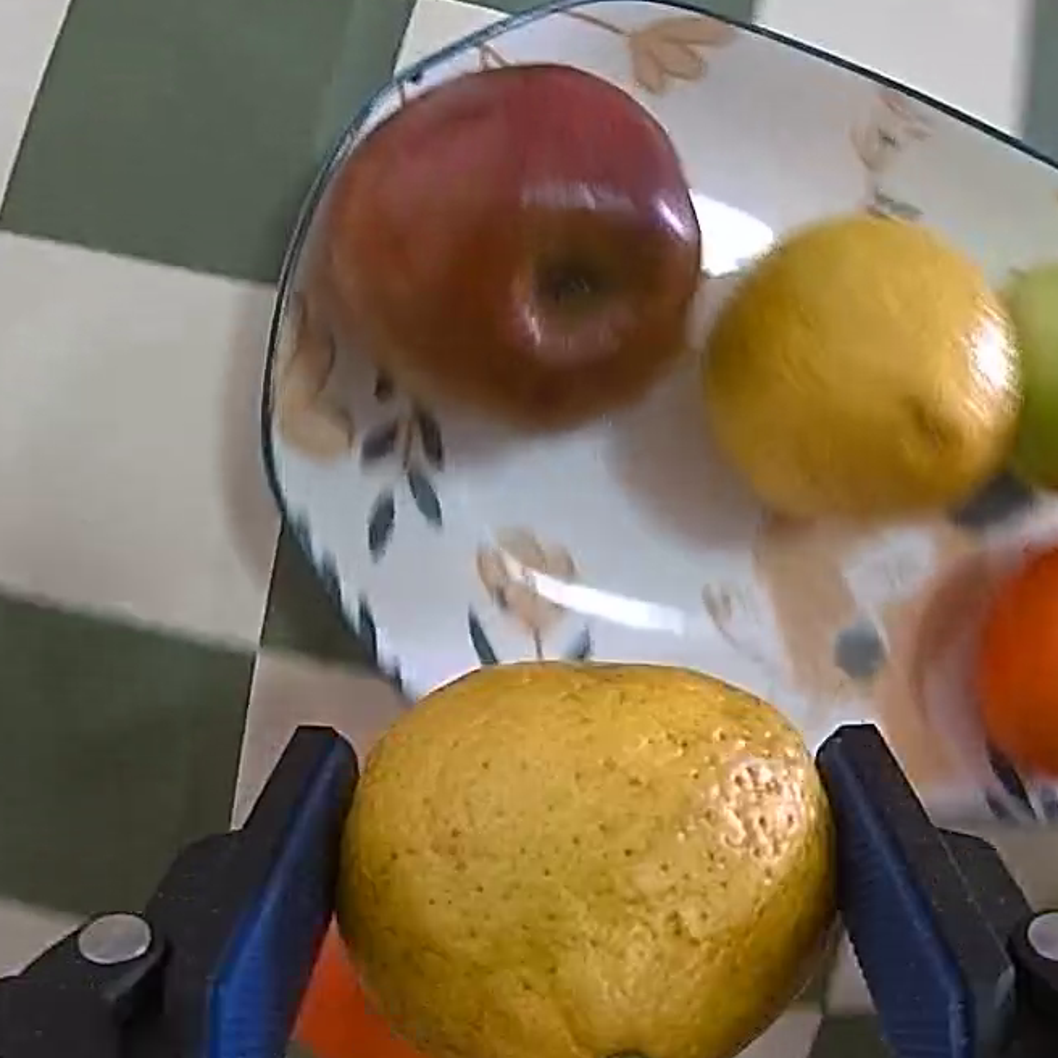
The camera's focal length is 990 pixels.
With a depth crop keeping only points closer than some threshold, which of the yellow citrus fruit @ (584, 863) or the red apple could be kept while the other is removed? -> the yellow citrus fruit
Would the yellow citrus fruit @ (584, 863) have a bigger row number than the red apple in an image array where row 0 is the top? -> yes
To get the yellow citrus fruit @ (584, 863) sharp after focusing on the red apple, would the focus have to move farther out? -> no
